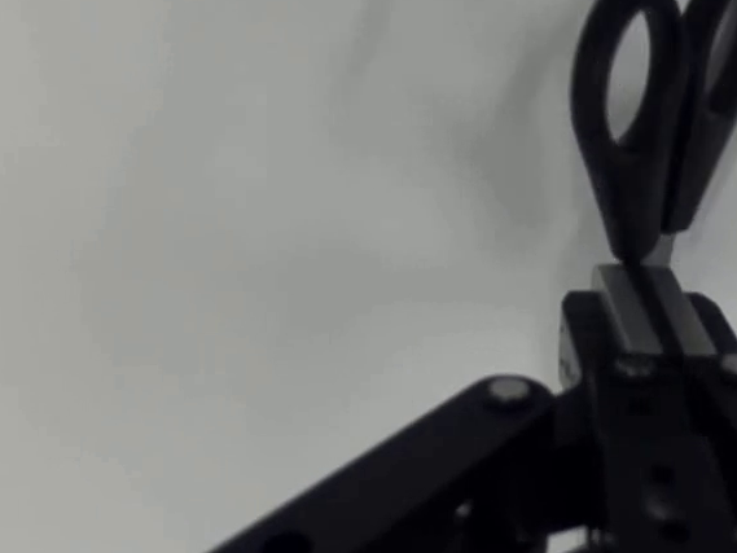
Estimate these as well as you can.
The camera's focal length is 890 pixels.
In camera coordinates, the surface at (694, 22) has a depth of 15.1cm.
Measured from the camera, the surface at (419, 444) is 11.1cm away.
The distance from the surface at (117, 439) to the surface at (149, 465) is 0.9cm.
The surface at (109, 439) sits 20.4cm from the camera.
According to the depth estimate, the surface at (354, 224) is 17.9cm from the camera.
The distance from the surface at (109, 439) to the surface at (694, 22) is 15.0cm.
